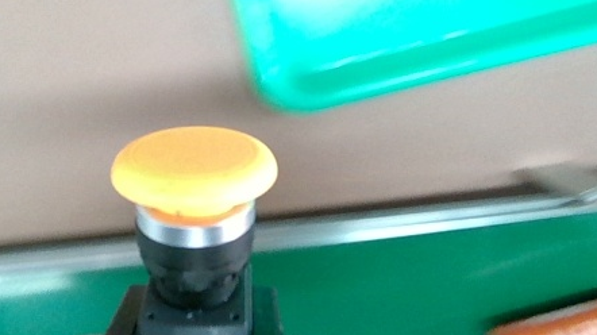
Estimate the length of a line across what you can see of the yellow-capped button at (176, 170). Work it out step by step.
Physical size ~ 3.9 cm
Endpoints: (113, 165), (274, 178)
Apparent size = sqrt((274 - 113)**2 + (178 - 165)**2) = 162 px
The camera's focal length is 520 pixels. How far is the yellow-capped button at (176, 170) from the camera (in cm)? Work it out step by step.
Depth = focal length * physical size / apparent size = 520 * 3.9 / 162 = 12.5 cm
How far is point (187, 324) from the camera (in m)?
0.125
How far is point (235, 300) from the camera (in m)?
0.131
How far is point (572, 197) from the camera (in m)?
0.275
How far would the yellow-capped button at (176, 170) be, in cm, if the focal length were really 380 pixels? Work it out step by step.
Depth = focal length * physical size / apparent size = 380 * 3.9 / 162 = 9.1 cm
